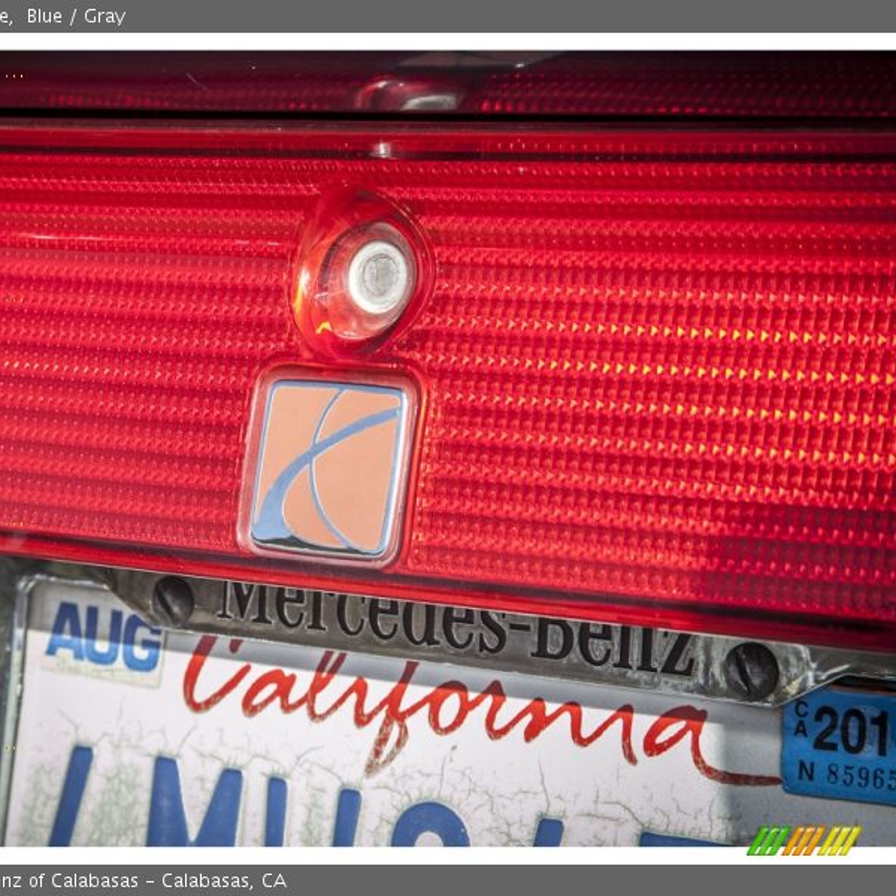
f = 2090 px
Do you know how wide the orange and blue logo badge is, in mm? Answer in JSON. Answer: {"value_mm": 47}
Distance of the orange and blue logo badge from the lens, in mm? Answer in JSON. Answer: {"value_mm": 641}
